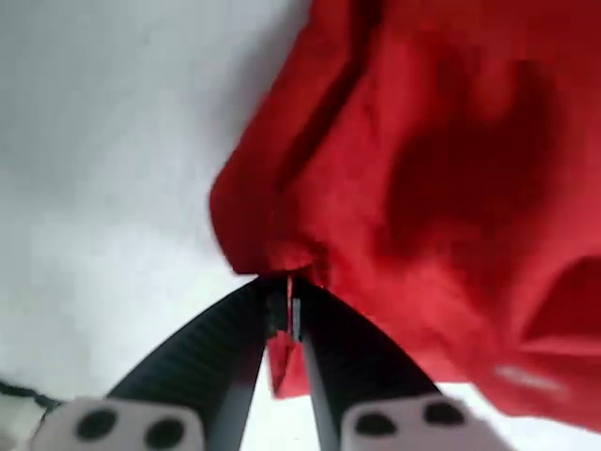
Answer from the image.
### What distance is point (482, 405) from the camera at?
15.1 cm, roughly.

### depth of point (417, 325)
The depth is 13.1 cm.

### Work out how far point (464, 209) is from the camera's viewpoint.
Approximately 11.1 cm.

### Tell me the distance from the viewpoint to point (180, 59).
I'd estimate 10.2 cm.

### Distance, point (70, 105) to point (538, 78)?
approx 11.4 cm

